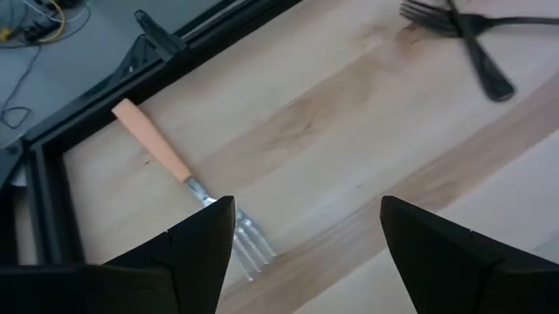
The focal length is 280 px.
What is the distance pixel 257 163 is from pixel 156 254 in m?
0.15

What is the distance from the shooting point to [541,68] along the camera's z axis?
0.20 metres

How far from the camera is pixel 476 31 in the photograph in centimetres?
21.9

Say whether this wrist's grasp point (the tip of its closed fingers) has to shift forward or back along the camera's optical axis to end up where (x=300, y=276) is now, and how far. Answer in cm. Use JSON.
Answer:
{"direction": "forward", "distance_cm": 6.9}

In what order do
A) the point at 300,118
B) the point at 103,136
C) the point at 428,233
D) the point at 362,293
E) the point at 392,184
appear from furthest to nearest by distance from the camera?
the point at 103,136, the point at 300,118, the point at 392,184, the point at 362,293, the point at 428,233

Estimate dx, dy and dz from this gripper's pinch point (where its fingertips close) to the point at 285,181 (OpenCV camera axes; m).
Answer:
(-0.008, -0.003, 0.097)

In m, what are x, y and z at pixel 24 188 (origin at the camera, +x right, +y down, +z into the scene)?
(-0.219, 0.025, 0.238)

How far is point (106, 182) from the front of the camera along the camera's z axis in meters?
0.24

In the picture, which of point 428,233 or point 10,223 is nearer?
point 428,233

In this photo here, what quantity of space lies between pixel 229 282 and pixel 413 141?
0.517 feet

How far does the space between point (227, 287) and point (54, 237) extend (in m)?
0.14

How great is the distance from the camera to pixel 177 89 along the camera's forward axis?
0.27m

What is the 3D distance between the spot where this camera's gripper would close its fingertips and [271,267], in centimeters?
9.2

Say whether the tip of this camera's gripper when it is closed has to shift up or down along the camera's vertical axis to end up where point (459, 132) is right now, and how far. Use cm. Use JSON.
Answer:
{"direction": "up", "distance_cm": 3.8}

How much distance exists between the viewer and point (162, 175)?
0.23 m

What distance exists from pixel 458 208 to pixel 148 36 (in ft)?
0.93

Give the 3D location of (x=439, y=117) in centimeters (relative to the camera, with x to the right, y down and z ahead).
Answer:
(11.2, -3.0, 20.0)

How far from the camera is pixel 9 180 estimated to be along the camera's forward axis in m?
0.24

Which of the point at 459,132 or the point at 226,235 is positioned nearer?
the point at 226,235

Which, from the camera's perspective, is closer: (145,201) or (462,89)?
(462,89)

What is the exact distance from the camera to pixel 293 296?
0.17 meters

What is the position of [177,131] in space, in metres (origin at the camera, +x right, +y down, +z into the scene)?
(-0.092, -0.025, 0.247)

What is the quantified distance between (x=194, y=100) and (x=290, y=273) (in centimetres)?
17.1

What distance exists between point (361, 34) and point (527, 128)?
14.2cm

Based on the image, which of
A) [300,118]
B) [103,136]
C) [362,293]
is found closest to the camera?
[362,293]

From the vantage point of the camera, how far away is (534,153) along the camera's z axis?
17.6 cm

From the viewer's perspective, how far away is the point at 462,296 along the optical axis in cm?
6.5
